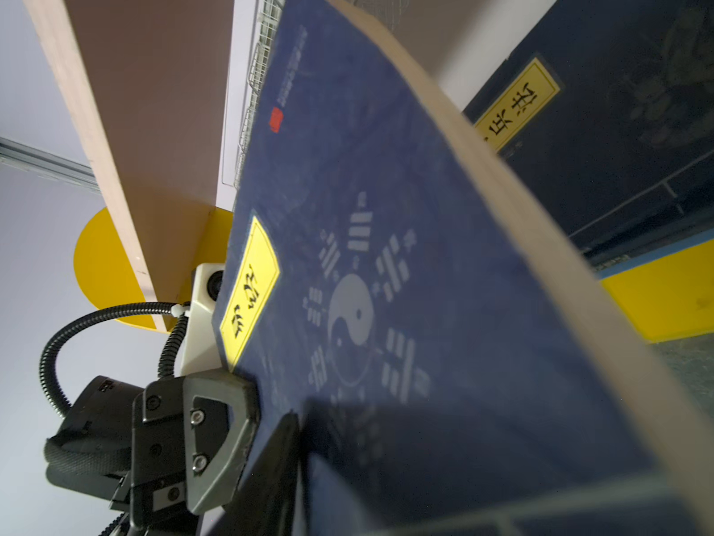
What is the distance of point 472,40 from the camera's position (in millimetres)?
399

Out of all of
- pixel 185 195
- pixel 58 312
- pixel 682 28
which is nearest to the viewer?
pixel 682 28

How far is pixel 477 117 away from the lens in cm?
22.6

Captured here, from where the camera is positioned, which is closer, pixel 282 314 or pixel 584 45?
pixel 282 314

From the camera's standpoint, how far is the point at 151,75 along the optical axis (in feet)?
0.481

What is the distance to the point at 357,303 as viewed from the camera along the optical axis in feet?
0.235

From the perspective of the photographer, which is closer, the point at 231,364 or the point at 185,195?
the point at 231,364

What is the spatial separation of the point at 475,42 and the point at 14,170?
101.1cm

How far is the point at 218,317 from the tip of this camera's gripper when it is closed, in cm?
11.5

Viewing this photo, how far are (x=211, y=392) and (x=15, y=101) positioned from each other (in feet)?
2.678

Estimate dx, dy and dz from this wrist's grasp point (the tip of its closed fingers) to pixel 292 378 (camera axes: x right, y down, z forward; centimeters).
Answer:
(-1.6, -1.3, 0.5)

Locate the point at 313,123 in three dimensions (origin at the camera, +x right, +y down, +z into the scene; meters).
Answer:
(-0.012, -0.036, 0.080)

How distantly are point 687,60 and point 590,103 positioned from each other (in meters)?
0.036

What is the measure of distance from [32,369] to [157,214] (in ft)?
2.216

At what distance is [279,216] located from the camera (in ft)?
0.335

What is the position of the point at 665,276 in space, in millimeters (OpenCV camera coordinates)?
(248, 6, 256)

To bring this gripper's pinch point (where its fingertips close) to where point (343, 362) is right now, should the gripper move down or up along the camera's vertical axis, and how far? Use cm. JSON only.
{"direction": "up", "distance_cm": 2.5}

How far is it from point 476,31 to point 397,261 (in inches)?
18.03

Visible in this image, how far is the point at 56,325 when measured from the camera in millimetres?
621

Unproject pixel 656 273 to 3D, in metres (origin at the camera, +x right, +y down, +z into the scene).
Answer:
(0.247, 0.004, 0.262)

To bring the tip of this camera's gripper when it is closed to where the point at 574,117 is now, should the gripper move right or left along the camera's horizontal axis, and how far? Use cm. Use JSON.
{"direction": "right", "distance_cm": 12.5}

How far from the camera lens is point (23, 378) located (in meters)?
0.576

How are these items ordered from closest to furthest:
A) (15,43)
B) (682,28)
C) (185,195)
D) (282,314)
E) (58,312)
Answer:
1. (282,314)
2. (682,28)
3. (185,195)
4. (15,43)
5. (58,312)

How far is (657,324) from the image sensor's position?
25.3 centimetres

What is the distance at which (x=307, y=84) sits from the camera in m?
0.078

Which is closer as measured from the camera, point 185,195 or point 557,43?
point 557,43
